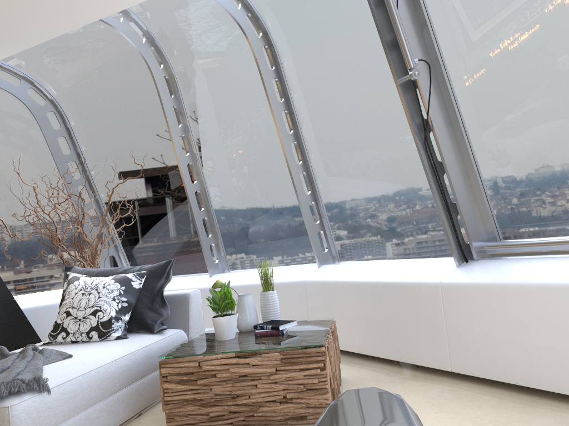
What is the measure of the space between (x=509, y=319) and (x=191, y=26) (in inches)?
143

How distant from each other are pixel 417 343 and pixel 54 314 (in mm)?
3683

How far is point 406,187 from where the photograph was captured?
3.83 m

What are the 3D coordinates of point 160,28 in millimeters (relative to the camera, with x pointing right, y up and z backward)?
(-1163, 1743, -4634)

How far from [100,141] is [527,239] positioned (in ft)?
14.8

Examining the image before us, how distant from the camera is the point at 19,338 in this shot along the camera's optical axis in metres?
4.27

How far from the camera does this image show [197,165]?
5170mm

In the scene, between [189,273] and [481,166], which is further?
[189,273]

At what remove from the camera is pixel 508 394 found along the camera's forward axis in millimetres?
2789

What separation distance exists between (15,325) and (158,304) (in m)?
1.50

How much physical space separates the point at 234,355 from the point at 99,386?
77 centimetres

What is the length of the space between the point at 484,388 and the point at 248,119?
313cm

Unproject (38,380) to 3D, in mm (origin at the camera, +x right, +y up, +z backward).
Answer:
(-1206, -822, -2411)

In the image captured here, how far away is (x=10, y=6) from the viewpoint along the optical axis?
3556 mm

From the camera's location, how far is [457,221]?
131 inches

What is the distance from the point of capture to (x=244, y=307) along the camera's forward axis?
10.9 ft

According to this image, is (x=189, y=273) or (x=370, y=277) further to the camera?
(x=189, y=273)

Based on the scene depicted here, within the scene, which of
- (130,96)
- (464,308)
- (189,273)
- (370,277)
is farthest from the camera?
(189,273)

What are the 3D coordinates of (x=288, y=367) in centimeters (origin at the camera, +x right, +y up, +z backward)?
(2, -84, -267)

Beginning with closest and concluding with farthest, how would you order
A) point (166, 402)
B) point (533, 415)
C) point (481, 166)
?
point (533, 415) < point (166, 402) < point (481, 166)

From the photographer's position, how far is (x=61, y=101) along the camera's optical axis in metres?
5.58

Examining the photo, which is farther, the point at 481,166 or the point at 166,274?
the point at 166,274

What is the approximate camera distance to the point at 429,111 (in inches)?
124
